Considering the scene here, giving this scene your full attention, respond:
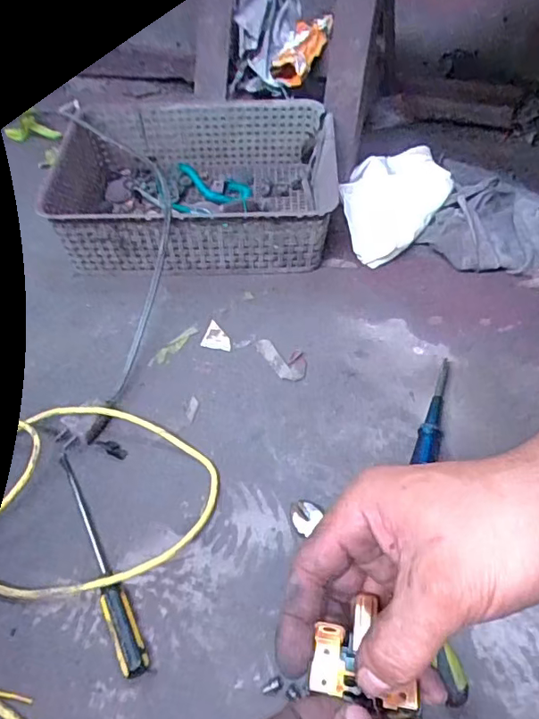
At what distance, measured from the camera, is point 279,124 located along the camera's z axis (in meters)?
0.760

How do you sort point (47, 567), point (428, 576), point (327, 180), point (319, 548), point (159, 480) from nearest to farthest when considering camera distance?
point (428, 576)
point (319, 548)
point (47, 567)
point (159, 480)
point (327, 180)

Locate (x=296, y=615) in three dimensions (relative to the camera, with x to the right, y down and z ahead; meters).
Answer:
(0.012, 0.110, 0.234)

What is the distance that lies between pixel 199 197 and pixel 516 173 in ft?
1.523

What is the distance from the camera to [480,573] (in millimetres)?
196

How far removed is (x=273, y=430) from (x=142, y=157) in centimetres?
48.7

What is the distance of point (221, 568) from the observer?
1.485ft

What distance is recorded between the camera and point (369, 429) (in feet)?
1.753

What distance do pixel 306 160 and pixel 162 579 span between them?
601 mm

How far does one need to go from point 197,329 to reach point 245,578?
28.8 centimetres

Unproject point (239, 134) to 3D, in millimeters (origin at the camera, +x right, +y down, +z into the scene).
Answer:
(-42, -320, 776)

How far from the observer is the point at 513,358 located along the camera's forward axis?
1.938 ft

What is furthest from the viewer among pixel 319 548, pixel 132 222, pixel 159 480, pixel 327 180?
pixel 327 180

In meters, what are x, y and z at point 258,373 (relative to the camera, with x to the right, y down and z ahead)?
(-0.012, 0.015, 0.583)

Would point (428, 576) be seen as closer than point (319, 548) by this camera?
Yes

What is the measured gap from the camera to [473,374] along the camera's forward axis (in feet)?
1.882

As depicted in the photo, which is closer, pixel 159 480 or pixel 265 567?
pixel 265 567

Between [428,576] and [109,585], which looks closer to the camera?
[428,576]

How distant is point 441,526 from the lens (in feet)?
0.680

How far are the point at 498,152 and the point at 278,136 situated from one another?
35.2cm

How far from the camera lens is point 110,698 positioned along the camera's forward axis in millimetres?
392

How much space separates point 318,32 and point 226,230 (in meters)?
0.347

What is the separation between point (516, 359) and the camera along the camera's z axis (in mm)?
589
